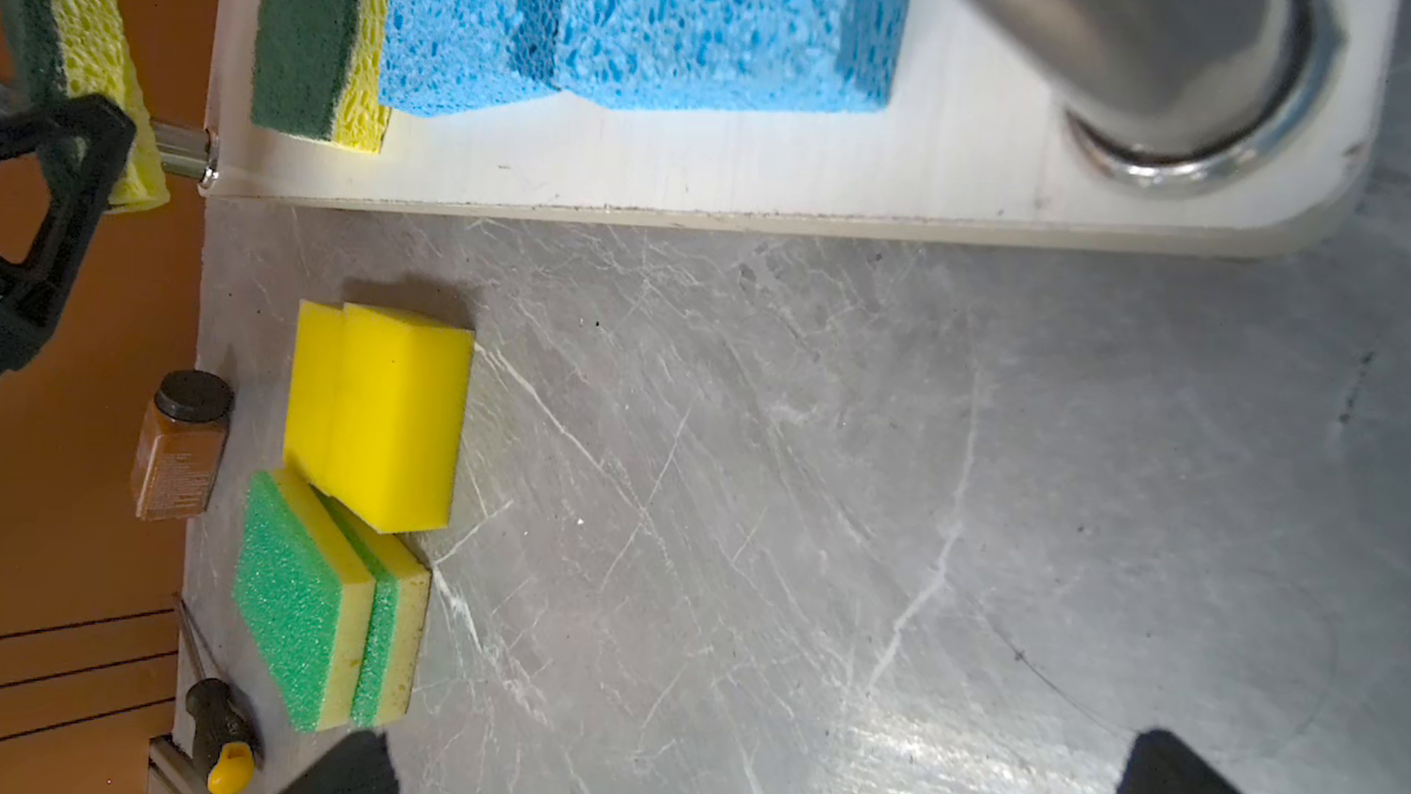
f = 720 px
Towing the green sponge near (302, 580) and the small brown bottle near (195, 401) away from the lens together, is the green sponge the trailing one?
yes

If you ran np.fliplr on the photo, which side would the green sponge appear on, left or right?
right

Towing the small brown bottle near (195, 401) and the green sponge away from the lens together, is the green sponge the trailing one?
yes

